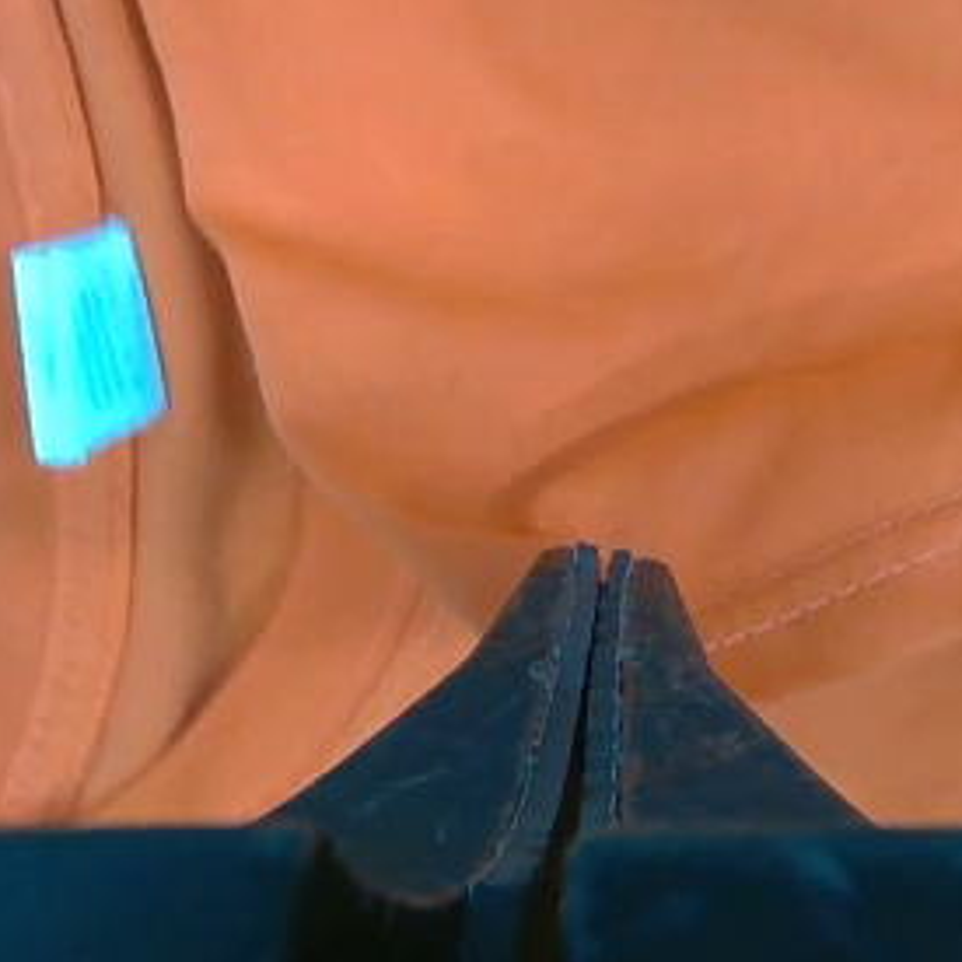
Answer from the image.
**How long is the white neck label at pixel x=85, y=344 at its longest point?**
2.9 centimeters.

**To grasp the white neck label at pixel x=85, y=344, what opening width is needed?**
1.7 centimeters.

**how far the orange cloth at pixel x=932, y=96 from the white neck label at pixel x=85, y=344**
12.6 centimeters.

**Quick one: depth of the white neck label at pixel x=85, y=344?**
18.0 centimeters.

